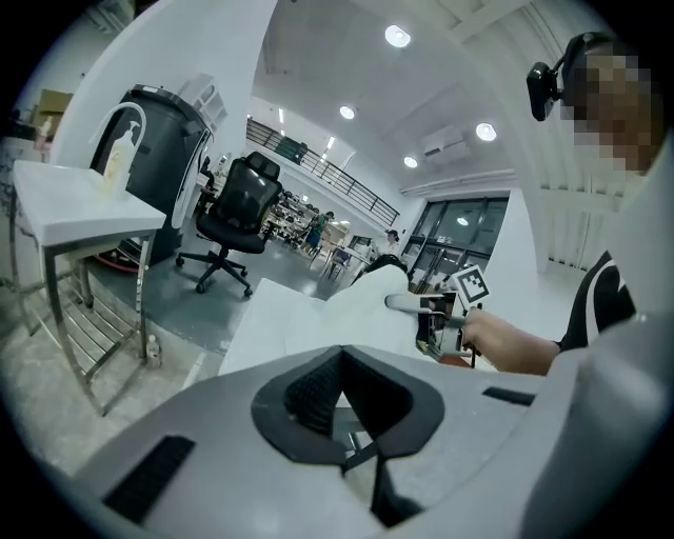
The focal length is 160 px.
am i right that the spot at pixel (351, 174) is further from camera than the spot at pixel (447, 242)
yes
how about the spot at pixel (415, 326), is it farther than 2 feet from the camera
no
camera distance: the spot at pixel (382, 168) less than the spot at pixel (193, 260)?
no
More than 6.5 feet between the camera and the spot at pixel (409, 150)?
yes
